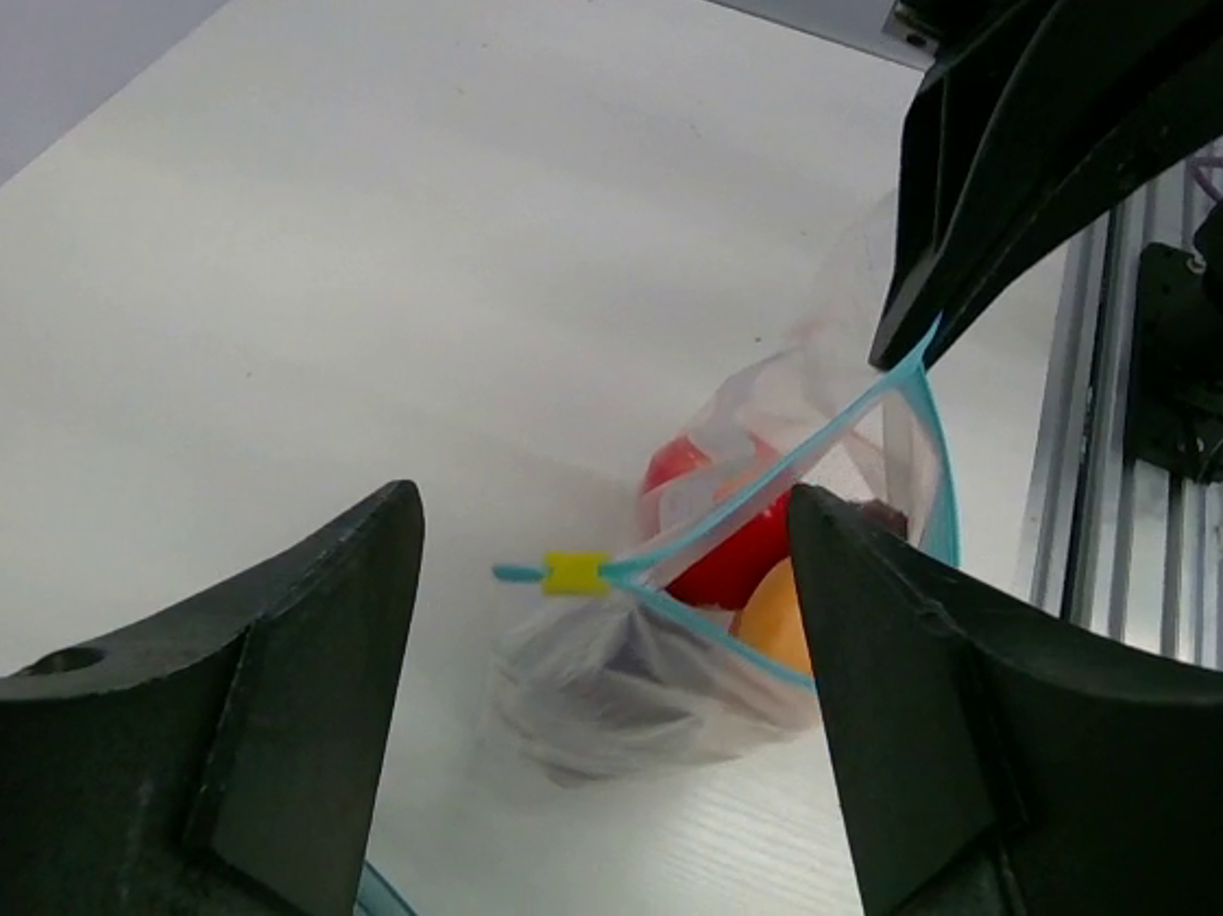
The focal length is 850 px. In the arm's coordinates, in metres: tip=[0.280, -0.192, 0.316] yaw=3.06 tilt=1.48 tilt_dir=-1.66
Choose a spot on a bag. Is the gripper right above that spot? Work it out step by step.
Bag: at (801, 408)
Where the gripper would land: (568, 812)
Offset right in the picture ≈ 0.065 m
Offset up in the picture ≈ 0.086 m
Picture right, in the arm's axes = (cos(yaw), sin(yaw)) = (cos(3.06), sin(3.06)) = (-0.997, 0.082)
Picture up, in the arm's axes = (-sin(yaw), cos(yaw)) = (-0.082, -0.997)
Move = offset right × picture right + offset up × picture up = 0.065 × (-0.997, 0.082) + 0.086 × (-0.082, -0.997) = (-0.072, -0.080) m
Target = tip + move = (0.280, -0.192) + (-0.072, -0.080) = (0.208, -0.272) m
Distance to move = √((-0.072)² + (-0.080)²) = 0.108 m
Lined up (within 0.02 m)? 0.108 ≥ 0.02, so no
